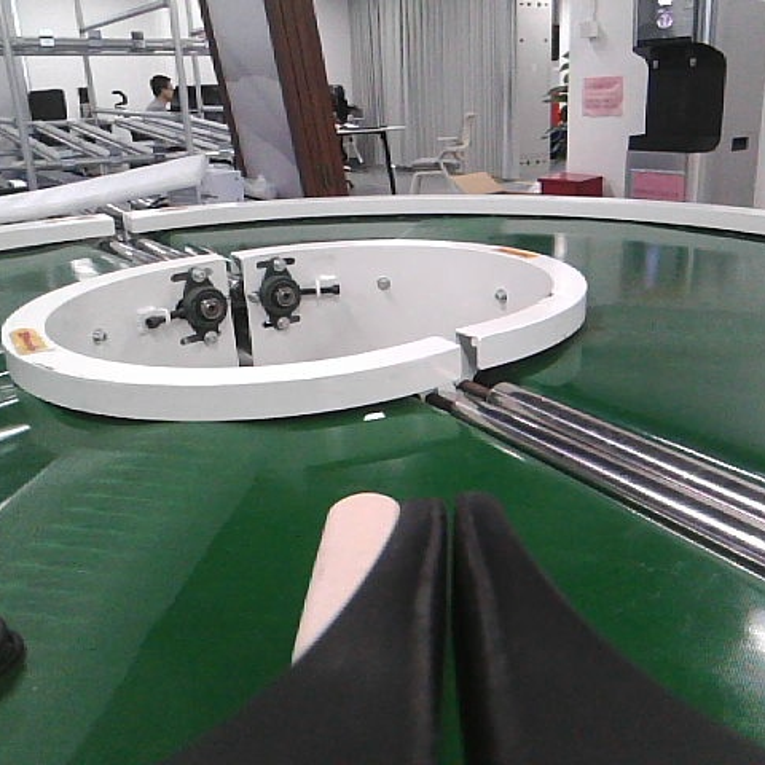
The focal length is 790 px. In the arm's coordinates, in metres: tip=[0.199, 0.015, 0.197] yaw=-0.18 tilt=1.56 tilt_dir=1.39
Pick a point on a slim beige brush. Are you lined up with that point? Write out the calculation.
Slim beige brush: pixel (343, 558)
Where the gripper would land if lowered straight down: below the picture
Error right in the picture ≈ -0.047 m
Error up in the picture ≈ 0.197 m
Picture right, in the arm's axes = (cos(yaw), sin(yaw)) = (cos(-0.18), sin(-0.18)) = (0.984, -0.179)
Picture up, in the arm's axes = (-sin(yaw), cos(yaw)) = (0.179, 0.984)
Move = error right * picture right + error up * picture up = -0.047 * (0.984, -0.179) + 0.197 * (0.179, 0.984) = (-0.011, 0.202) m
New position = tip + move = (0.199, 0.015) + (-0.011, 0.202) = (0.188, 0.217) m
Length of the move = sqrt((-0.011)^2 + 0.202^2) = 0.202 m
Lined up (within 0.02 m)? 0.202 >= 0.02, so no
